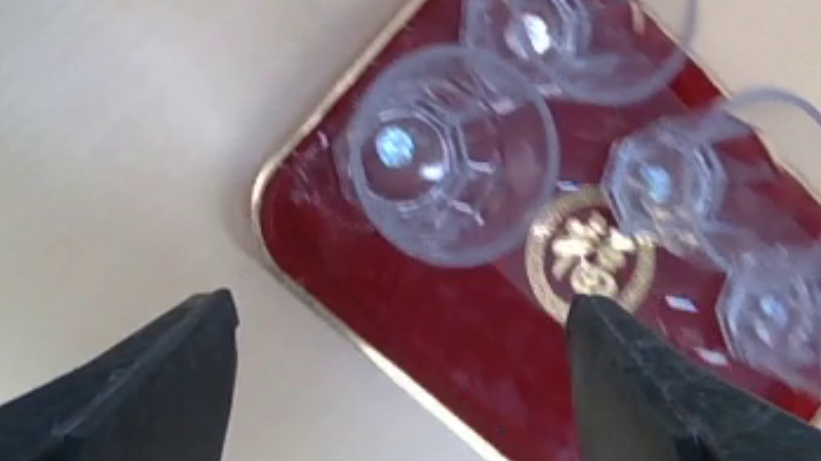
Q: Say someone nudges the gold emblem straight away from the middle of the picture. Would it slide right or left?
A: right
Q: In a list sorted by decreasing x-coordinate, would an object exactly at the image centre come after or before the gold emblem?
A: after
